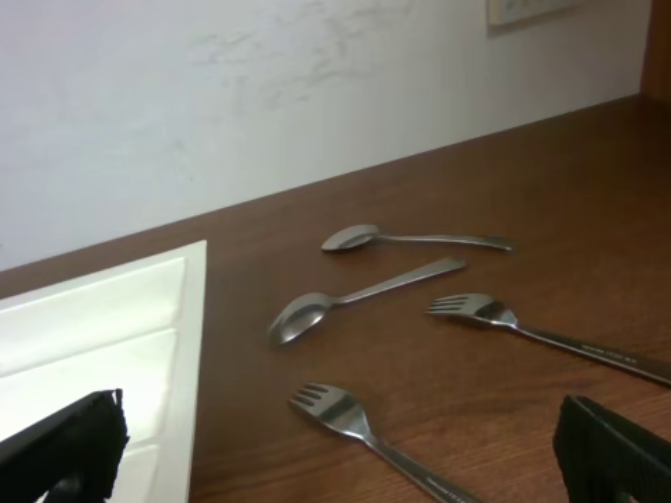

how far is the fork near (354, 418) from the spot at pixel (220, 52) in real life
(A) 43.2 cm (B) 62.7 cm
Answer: (A) 43.2 cm
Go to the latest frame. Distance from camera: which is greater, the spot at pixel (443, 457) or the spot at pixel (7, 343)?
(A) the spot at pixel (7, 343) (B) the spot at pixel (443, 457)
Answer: (A) the spot at pixel (7, 343)
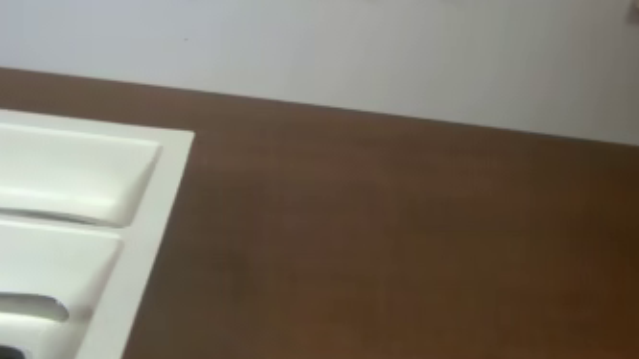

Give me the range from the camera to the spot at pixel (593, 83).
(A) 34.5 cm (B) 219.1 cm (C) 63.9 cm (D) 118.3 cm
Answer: (C) 63.9 cm
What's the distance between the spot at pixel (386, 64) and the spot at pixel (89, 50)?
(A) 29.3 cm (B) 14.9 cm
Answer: (A) 29.3 cm
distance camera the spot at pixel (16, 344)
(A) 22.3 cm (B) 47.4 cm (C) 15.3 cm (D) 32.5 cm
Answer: (D) 32.5 cm
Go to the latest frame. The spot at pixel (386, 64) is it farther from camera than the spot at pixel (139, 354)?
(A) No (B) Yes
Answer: (B) Yes
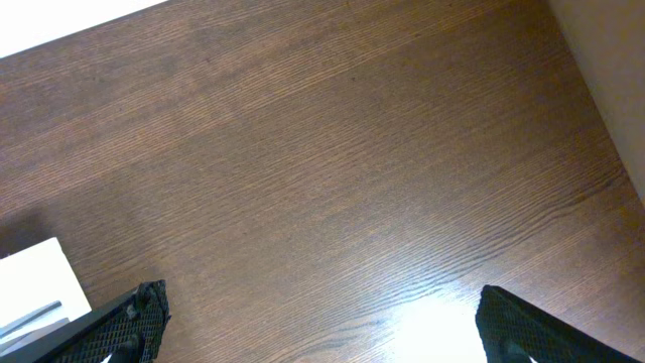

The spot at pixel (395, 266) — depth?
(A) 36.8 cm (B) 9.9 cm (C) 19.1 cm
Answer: (A) 36.8 cm
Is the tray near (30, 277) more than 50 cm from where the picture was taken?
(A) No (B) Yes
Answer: (A) No
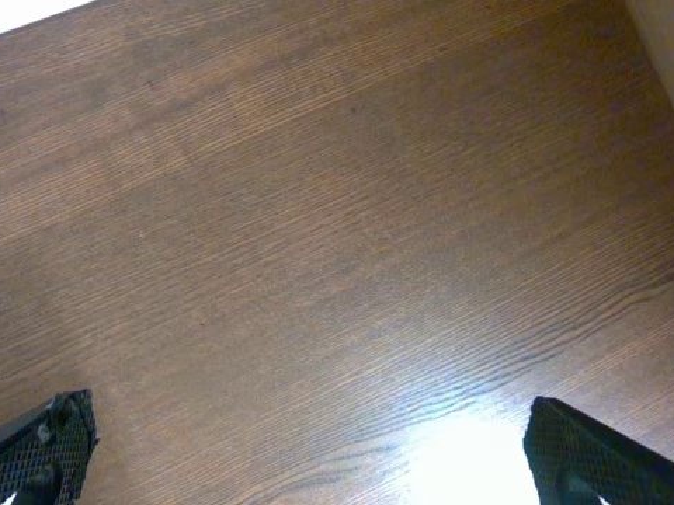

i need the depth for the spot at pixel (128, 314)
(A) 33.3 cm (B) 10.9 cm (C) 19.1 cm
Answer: (A) 33.3 cm
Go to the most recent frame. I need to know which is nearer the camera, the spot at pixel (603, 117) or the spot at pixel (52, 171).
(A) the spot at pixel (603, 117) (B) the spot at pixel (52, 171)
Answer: (B) the spot at pixel (52, 171)
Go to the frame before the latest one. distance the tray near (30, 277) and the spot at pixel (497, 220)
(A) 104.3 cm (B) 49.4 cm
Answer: (B) 49.4 cm
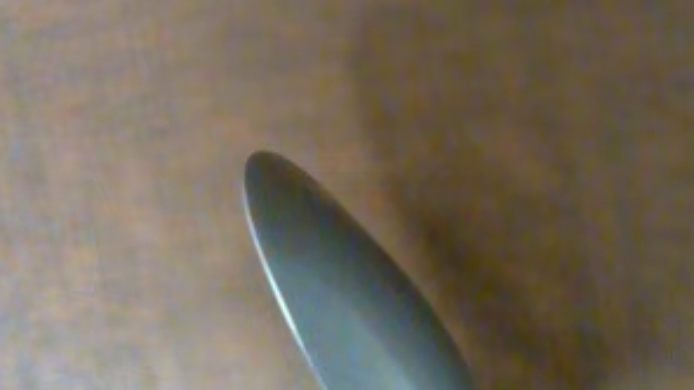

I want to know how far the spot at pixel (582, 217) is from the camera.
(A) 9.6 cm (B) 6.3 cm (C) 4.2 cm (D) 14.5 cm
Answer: (A) 9.6 cm
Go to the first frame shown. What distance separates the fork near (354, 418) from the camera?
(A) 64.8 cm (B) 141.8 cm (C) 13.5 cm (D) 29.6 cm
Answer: (D) 29.6 cm
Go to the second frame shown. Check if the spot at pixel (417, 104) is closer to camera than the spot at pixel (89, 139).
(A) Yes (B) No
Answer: (B) No
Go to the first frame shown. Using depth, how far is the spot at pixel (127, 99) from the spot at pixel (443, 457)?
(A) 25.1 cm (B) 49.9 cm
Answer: (B) 49.9 cm
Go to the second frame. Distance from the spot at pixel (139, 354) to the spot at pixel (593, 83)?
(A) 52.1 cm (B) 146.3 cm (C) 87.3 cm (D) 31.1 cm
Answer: (A) 52.1 cm
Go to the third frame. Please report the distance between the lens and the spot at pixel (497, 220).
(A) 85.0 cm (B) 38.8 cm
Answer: (B) 38.8 cm
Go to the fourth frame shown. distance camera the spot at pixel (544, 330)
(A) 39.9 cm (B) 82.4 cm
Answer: (A) 39.9 cm
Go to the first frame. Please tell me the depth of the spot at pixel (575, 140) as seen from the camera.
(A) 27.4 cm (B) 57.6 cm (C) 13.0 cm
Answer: (B) 57.6 cm
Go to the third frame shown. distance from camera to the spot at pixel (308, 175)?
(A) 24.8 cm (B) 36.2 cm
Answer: (B) 36.2 cm
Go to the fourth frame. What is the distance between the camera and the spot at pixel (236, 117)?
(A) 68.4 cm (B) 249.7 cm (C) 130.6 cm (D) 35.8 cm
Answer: (D) 35.8 cm
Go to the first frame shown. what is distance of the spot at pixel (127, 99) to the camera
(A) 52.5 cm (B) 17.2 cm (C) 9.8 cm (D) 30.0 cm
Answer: (A) 52.5 cm
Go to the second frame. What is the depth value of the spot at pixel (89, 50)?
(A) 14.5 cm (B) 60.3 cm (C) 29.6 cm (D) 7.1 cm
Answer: (B) 60.3 cm
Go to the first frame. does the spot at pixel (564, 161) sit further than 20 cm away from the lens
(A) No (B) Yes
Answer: (B) Yes
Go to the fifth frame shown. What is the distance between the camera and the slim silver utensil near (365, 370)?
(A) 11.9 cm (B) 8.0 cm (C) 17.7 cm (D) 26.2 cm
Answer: (B) 8.0 cm
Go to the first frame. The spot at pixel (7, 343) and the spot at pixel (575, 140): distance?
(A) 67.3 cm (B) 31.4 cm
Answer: (A) 67.3 cm
